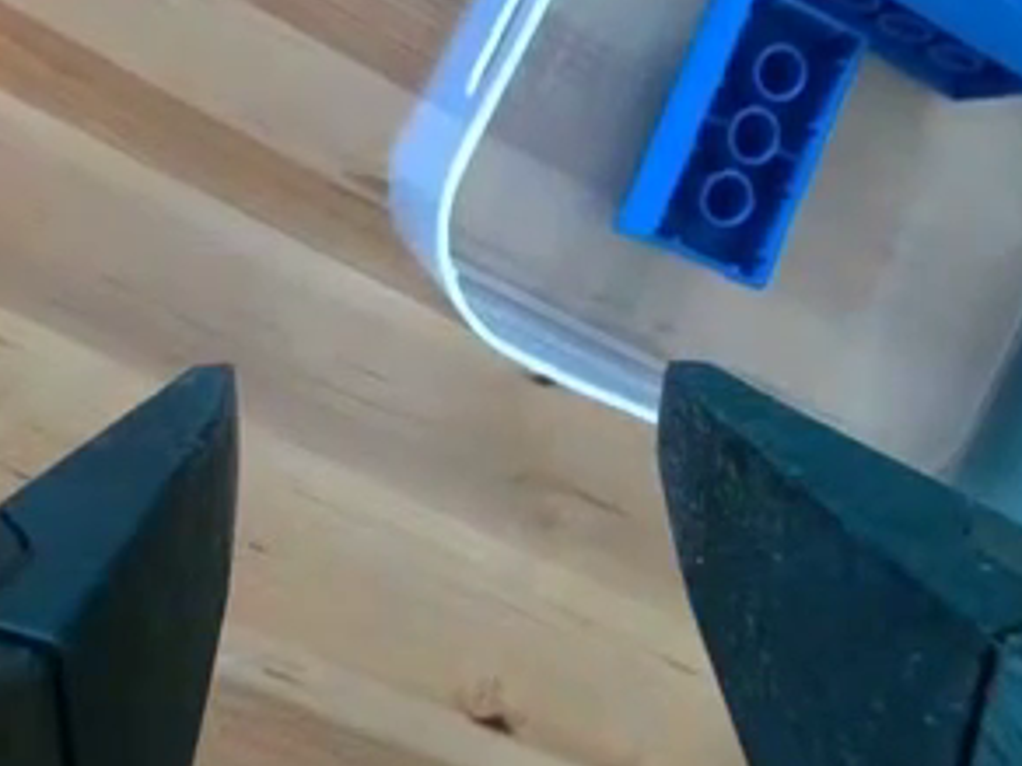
* **the blue block at (771, 61) len (cm):** 6
* **the blue block at (771, 61) span across (cm):** 4
* **camera-to-blue block at (771, 61) distance (cm):** 27
